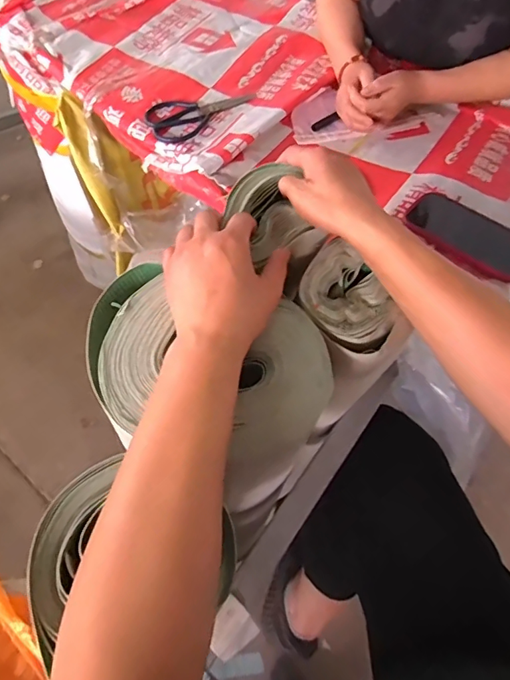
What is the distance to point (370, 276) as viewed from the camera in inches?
17.58

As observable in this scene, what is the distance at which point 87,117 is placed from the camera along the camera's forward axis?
0.815 m

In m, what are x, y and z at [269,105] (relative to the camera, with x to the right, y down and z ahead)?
(0.027, -0.410, 0.798)

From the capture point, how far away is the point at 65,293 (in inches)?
72.56

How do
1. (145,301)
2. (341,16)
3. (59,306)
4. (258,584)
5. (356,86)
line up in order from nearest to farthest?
1. (145,301)
2. (258,584)
3. (356,86)
4. (341,16)
5. (59,306)

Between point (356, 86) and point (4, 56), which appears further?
point (4, 56)

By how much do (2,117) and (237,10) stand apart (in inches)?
64.92

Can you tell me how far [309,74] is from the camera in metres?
0.847

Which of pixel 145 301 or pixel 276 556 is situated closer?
pixel 145 301

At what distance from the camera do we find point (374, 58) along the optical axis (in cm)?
89.7

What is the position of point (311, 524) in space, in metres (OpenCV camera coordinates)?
(0.076, 0.252, 0.703)

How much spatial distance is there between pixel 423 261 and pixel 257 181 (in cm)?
18.0

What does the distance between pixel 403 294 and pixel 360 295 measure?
4.0 cm

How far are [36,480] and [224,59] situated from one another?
4.314 feet

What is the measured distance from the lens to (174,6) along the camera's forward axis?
931 mm

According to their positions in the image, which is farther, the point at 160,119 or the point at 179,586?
the point at 160,119

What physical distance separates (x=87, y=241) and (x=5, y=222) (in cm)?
61.4

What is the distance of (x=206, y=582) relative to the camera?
292mm

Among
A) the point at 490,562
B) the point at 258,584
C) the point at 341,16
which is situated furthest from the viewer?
the point at 341,16

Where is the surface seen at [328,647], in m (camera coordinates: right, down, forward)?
(0.185, 0.787, 1.353)

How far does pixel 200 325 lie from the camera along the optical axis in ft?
1.121

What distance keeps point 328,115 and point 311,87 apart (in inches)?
2.27

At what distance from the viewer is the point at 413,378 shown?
571 millimetres
